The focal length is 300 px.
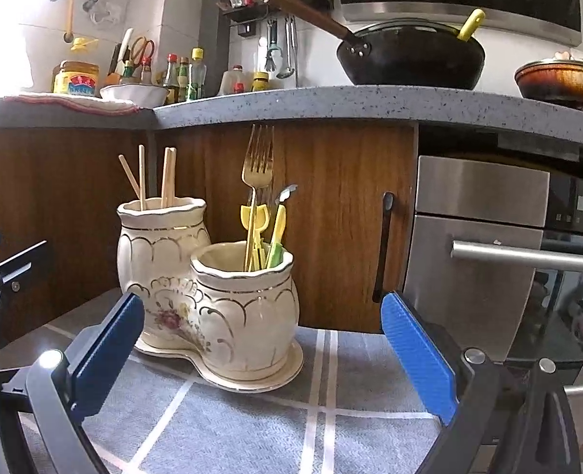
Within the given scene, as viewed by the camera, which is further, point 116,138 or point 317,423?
point 116,138

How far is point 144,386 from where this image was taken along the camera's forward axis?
0.711ft

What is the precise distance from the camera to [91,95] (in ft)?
2.23

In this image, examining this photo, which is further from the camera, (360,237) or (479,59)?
(479,59)

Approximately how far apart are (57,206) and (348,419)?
0.47m

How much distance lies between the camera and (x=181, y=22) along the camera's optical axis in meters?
0.83

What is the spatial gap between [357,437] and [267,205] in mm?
217

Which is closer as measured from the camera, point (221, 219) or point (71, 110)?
point (71, 110)

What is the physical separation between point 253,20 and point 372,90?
34.44 inches

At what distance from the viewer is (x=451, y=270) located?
0.36 m

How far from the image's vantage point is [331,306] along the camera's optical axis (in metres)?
0.44

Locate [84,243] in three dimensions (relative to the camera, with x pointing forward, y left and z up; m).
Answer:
(0.410, 0.344, -0.018)

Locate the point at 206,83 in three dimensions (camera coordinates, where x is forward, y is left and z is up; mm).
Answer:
(925, 295, 545)

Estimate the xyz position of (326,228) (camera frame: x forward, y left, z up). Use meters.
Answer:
(0.419, -0.050, 0.011)

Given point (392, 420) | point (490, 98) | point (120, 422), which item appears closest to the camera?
point (120, 422)

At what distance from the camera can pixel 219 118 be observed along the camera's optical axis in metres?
0.42

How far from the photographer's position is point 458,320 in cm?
36.5

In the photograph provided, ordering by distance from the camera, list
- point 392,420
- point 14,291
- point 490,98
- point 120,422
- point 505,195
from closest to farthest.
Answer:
point 14,291
point 120,422
point 392,420
point 490,98
point 505,195

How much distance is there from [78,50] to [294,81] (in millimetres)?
755

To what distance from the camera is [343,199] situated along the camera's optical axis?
1.313 feet

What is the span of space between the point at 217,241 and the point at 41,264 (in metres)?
0.39

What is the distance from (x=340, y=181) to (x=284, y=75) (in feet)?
2.25

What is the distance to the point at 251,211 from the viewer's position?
0.26m
